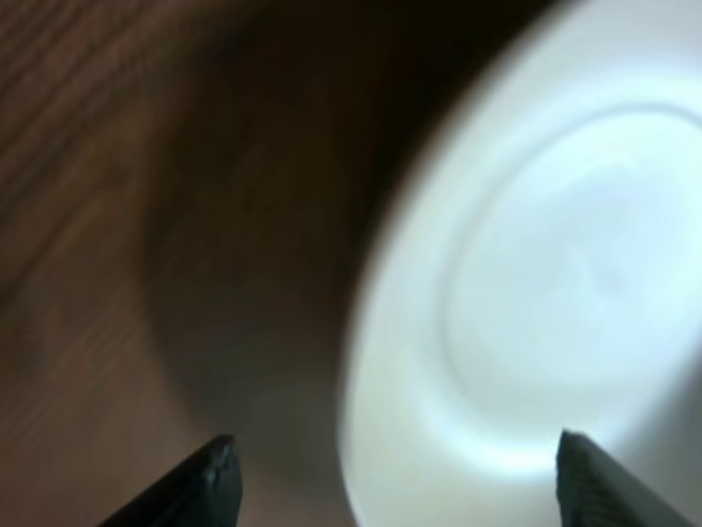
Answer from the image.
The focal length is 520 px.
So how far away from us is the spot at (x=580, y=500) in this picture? Maybe 7.7cm.
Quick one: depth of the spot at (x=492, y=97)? Approximately 13.1cm.
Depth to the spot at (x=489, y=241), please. The camera is 14.6cm from the spot at (x=489, y=241).
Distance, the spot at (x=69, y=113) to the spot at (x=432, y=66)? About 8.2cm, straight-line.
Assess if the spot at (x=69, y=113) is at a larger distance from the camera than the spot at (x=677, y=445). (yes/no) no
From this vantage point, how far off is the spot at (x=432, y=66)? Maybe 12.7cm.
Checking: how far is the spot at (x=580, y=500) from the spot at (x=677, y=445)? I'd say 16.4cm.
